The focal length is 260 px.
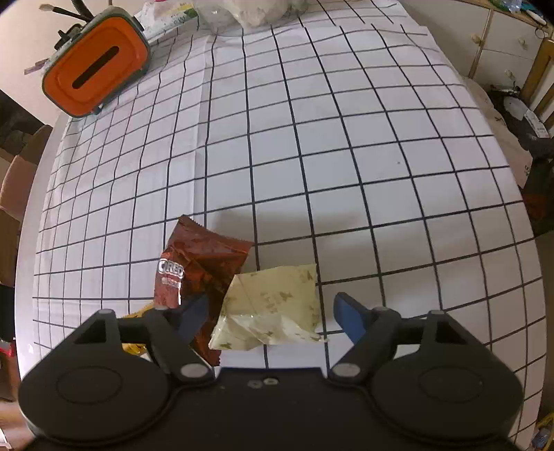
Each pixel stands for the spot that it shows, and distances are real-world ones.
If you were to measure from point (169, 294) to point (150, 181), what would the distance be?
15.3cm

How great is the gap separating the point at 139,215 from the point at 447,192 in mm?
307

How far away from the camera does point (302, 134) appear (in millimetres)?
233

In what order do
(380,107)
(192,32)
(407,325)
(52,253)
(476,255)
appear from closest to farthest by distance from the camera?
(407,325), (476,255), (380,107), (52,253), (192,32)

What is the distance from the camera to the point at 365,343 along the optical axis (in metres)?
0.068

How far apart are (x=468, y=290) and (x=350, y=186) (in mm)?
134

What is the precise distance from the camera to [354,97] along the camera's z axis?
0.232 m

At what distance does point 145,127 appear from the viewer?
0.298 meters

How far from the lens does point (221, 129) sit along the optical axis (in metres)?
0.260

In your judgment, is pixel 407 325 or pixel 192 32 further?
pixel 192 32

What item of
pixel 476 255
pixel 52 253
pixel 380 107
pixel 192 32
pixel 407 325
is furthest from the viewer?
pixel 192 32

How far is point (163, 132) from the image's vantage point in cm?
28.3

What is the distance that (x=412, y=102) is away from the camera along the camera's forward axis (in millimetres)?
215

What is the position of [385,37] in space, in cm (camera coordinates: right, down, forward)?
(15.3, -26.8, 24.7)

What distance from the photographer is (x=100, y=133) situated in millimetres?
333

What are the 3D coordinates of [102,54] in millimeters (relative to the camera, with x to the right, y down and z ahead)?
(-272, -291, 267)

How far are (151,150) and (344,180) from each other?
0.228 m

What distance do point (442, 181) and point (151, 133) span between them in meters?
0.335

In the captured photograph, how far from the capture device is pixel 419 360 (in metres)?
0.055

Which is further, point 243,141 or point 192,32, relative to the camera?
point 192,32

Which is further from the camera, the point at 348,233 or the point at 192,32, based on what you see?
the point at 192,32

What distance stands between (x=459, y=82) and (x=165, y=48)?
1.591 ft

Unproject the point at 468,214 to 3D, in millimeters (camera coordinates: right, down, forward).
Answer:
(170, -19, 175)
